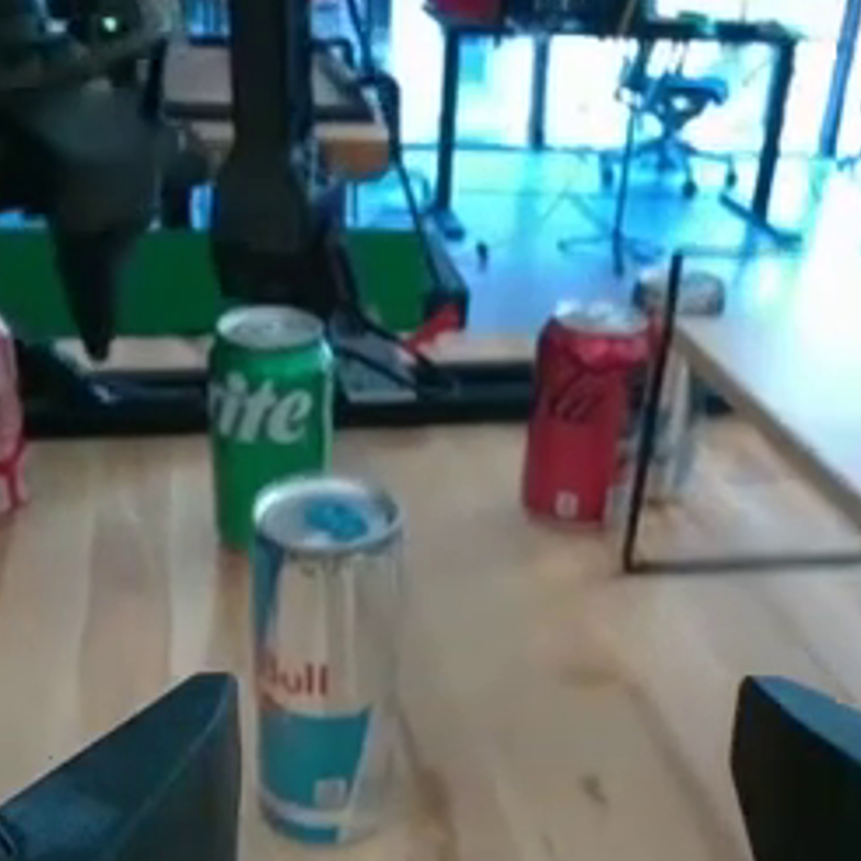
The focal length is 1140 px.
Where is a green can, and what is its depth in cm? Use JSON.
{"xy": [271, 344], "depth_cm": 57.4}
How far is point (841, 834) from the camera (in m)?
0.087
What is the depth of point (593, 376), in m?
0.627
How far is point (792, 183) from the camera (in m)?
4.513
